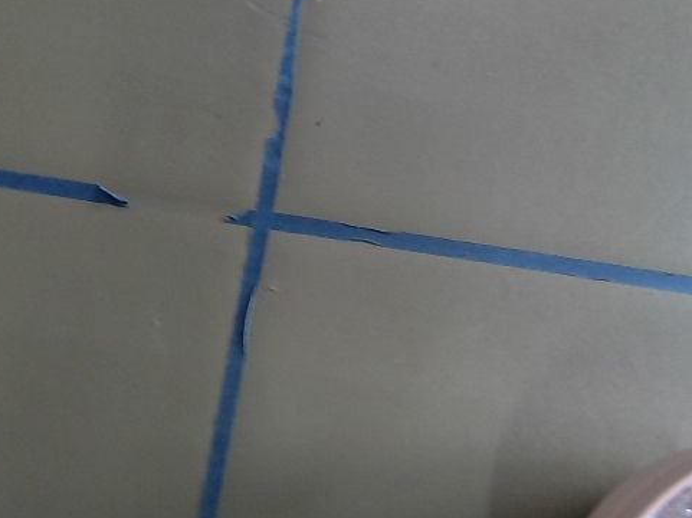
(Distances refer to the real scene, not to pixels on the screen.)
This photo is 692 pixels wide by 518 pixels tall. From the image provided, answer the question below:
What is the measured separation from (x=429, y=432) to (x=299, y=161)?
0.164m

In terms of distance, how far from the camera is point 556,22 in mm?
381

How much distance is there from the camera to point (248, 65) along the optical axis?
0.368 meters

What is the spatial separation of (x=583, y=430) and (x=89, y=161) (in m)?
0.308

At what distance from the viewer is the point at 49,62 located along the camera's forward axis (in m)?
0.362

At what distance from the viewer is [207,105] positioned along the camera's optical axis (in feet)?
1.200

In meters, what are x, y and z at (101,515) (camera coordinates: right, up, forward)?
(-0.130, -0.137, 0.349)

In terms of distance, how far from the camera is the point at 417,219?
0.370 m

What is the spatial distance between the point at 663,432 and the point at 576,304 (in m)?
0.086

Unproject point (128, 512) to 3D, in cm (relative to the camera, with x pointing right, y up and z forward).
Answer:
(-11.6, -13.5, 35.0)

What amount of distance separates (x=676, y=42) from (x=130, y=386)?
14.21 inches

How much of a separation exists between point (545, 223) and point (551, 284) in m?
0.034

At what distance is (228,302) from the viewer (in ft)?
1.181

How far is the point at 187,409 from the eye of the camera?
0.355 m

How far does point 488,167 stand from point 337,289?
108 millimetres

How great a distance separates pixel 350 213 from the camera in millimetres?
367

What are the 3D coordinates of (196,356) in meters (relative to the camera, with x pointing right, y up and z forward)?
(-0.081, -0.053, 0.357)

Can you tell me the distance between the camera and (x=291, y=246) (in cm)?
36.4
